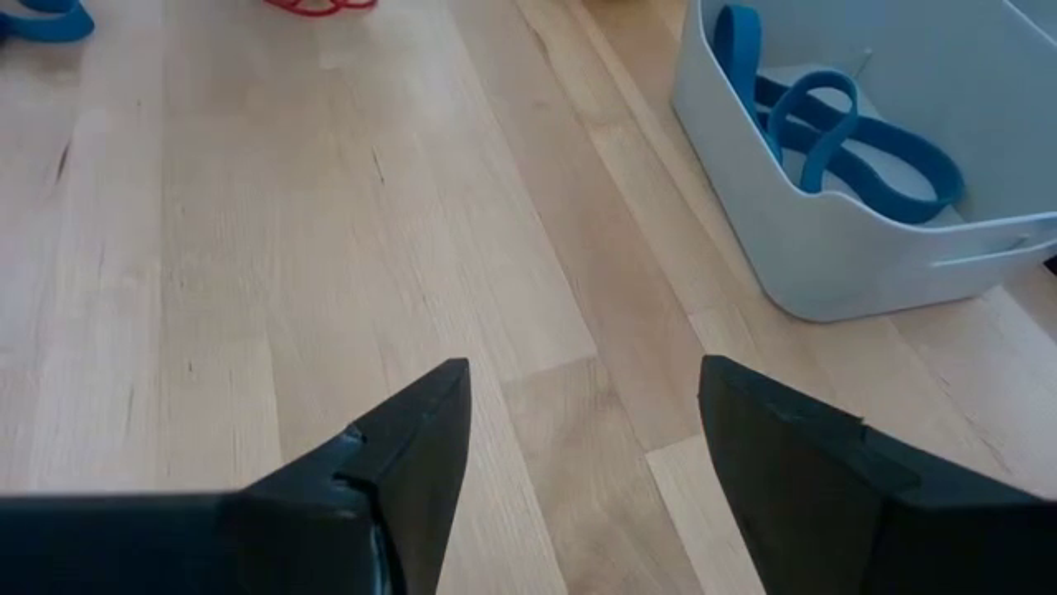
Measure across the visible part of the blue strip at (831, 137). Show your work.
Real span ≈ 14.8 cm
Endpoints: (714, 46), (933, 217)
Span in the image = √((933 - 714)² + (217 - 46)²) = 278 px
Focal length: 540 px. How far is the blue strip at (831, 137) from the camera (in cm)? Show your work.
Distance from the camera = focal length × real span / span in the image = 540 × 14.8 / 278 = 28.7 cm
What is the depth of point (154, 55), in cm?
34.5
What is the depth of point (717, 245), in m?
0.279
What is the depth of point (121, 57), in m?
0.343
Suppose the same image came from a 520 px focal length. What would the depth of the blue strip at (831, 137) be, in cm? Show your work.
Distance from the camera = focal length × real span / span in the image = 520 × 14.8 / 278 = 27.7 cm
